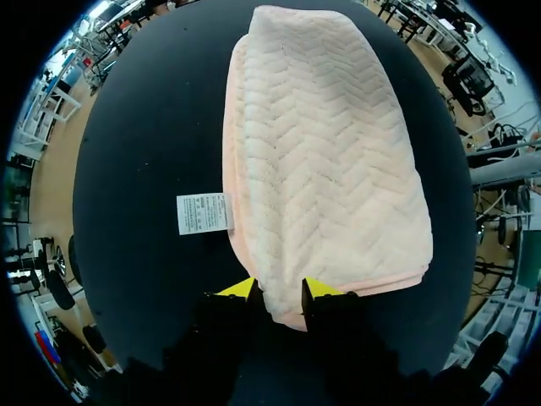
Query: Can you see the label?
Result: Yes.
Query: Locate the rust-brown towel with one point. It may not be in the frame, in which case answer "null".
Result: null
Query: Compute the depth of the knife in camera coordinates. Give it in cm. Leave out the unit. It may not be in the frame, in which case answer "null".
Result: null
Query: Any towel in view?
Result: Yes.
